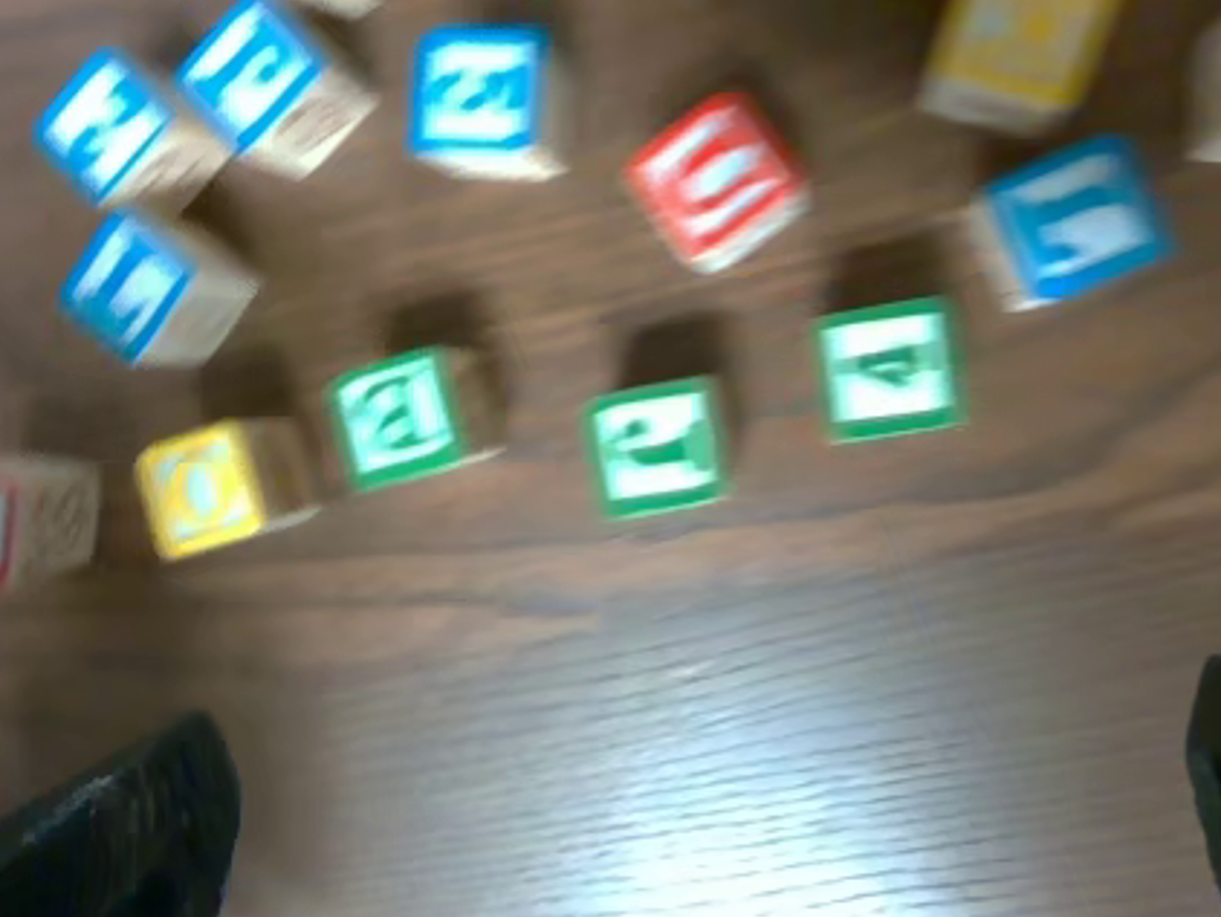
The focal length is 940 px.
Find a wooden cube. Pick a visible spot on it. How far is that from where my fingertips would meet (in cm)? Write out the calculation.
Where the fingertips would meet: pixel (680, 768), depth ≈ 9.5 cm
Wooden cube: pixel (224, 475), depth ≈ 24.6 cm
Forward = object depth - fingertip depth = 24.6 - 9.5 = 15.1 cm
Right of the fingertips ≈ -12.0 cm
Down from the fingertips ≈ -2.1 cm
Straight-line distance = √(forward² + right² + down²) = √(15.1² + (-12.0)² + (-2.1)²) = 19.4 cm
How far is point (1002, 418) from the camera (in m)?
0.245
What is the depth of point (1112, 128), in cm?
23.7
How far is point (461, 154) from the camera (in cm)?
23.4
